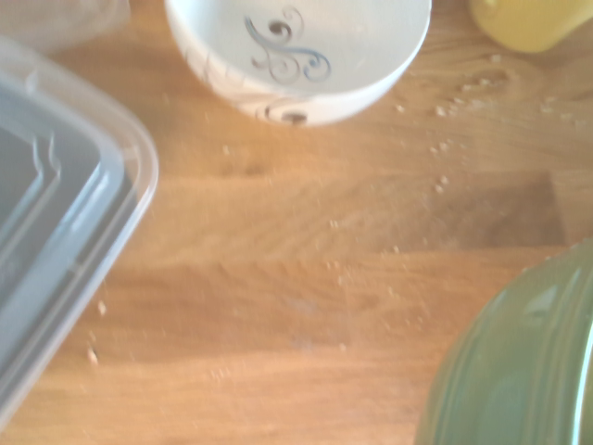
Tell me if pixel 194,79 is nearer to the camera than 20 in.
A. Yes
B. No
A
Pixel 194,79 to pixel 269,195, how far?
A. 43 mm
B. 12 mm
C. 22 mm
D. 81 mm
D
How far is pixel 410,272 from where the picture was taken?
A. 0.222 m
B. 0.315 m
B
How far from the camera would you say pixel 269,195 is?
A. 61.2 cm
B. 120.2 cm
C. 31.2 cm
C
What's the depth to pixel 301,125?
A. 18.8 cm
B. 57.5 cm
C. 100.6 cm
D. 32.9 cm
D
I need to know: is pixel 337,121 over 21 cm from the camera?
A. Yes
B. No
A
